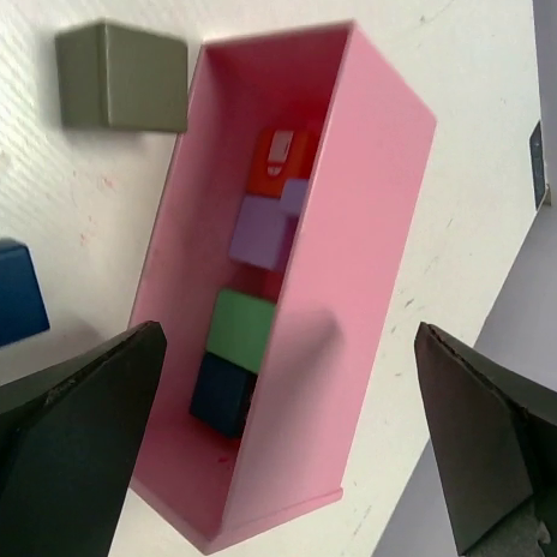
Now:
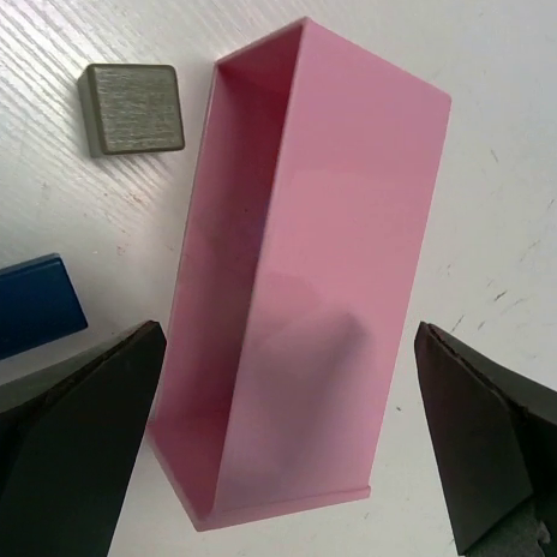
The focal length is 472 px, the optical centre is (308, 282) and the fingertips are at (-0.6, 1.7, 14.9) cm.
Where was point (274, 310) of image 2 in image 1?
[292, 314]
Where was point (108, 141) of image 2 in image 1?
[110, 111]
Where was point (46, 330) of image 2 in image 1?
[1, 333]
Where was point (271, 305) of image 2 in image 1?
[291, 309]
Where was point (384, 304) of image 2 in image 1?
[368, 310]
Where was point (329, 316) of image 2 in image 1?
[318, 320]
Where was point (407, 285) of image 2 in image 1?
[387, 292]
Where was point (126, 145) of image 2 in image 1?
[130, 120]
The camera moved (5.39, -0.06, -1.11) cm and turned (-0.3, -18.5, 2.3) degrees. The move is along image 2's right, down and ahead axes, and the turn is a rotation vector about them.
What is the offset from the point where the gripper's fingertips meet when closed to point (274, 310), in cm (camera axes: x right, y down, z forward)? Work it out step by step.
In image 1: (292, 314)
Lens distortion: small
With the camera's turn undone = (292, 314) rotated by (0.3, 18.5, -2.3) degrees = (450, 310)
Disparity in x = 450 - 274 = 176 px
Pixels from centre = 450 - 308 = 142 px
Depth = (focal length × move right - pixels from centre × move ahead) / disparity = (472 × 5.39 - 142 × (-1.11)) / 176 = (2544.08 - (-157.62)) / 176 = 2701.7 / 176 = 15.4 cm
Right of the camera = (x - centre x) × depth / focal length = (274 - 308) × 15.4 / 472 = -1.1 cm
Down from the camera = (y - centre y) × depth / focal length = (310 - 282) × 15.4 / 472 = 0.9 cm
Offset = (right, down, depth) - fingertips = (-1.1, 0.9, 15.4) - (-0.6, 1.7, 14.9) = (-0.5, -0.8, 0.5) cm
Between the fingers? maybe
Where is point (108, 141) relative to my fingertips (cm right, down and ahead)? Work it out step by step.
In image 1: (110, 111)
Lens distortion: small
With the camera's turn undone = (110, 111) rotated by (0.3, 18.5, -2.3) degrees = (267, 126)
Disparity in x = 267 - 108 = 159 px
Pixels from centre = 267 - 308 = -41 px
Depth = (focal length × move right - pixels from centre × move ahead) / disparity = (472 × 5.39 - (-41) × (-1.11)) / 159 = (2544.08 - 45.51) / 159 = 2498.57 / 159 = 15.7 cm
Right of the camera = (x - centre x) × depth / focal length = (108 - 308) × 15.7 / 472 = -6.7 cm
Down from the camera = (y - centre y) × depth / focal length = (141 - 282) × 15.7 / 472 = -4.7 cm
Offset = (right, down, depth) - fingertips = (-6.7, -4.7, 15.7) - (-0.6, 1.7, 14.9) = (-6.1, -6.4, 0.8) cm
Between the fingers? no
